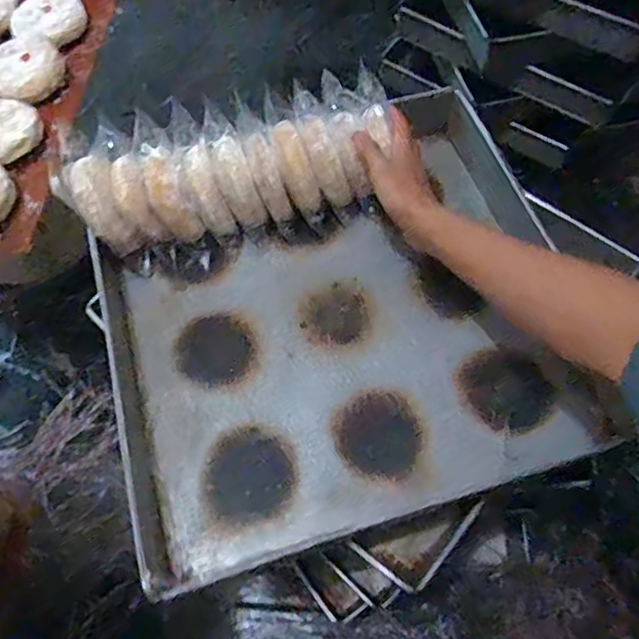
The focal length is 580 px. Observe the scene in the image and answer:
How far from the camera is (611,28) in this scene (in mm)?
755

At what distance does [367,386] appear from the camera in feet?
1.753

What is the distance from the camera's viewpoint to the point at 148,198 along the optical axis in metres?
0.533

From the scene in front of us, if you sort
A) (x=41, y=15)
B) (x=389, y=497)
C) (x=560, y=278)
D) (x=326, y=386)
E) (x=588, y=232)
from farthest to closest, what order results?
(x=41, y=15), (x=588, y=232), (x=326, y=386), (x=389, y=497), (x=560, y=278)

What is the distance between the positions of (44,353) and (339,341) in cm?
61.7

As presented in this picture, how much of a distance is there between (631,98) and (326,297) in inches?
22.17

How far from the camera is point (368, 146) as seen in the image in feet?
1.757

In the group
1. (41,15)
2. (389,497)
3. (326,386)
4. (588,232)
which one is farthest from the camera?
(41,15)

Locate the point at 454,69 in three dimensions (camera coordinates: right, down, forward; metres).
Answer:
(0.237, -0.437, 1.010)

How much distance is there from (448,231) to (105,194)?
12.13 inches

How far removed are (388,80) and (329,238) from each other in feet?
2.179

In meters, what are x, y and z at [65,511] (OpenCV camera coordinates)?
(-0.357, 0.270, 0.814)

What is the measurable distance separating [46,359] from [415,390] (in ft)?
2.232

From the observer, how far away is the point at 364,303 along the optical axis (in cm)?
57.6

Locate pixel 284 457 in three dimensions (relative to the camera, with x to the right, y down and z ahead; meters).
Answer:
(-0.031, 0.120, 0.503)

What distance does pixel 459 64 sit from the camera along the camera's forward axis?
0.993 metres

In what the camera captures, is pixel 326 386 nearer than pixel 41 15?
Yes

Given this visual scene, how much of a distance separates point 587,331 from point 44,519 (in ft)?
2.420

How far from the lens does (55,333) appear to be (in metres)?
0.968

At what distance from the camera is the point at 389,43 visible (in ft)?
3.557

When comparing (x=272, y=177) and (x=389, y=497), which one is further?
(x=272, y=177)

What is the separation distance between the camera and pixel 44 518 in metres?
0.802

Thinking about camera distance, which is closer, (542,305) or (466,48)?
(542,305)
